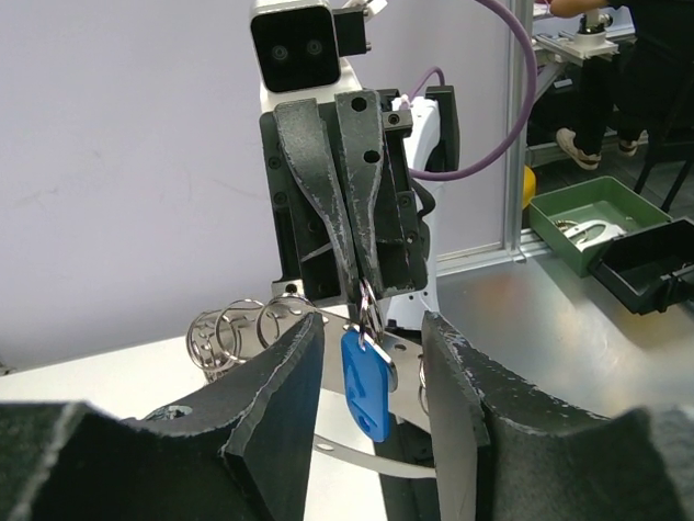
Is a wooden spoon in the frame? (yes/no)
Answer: No.
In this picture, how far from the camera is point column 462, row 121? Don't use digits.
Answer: Seventy-five centimetres.
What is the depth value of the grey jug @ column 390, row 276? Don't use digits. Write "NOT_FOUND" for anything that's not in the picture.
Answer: NOT_FOUND
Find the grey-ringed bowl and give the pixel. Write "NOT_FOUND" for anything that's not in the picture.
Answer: NOT_FOUND
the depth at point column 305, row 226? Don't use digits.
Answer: Twenty-three centimetres.
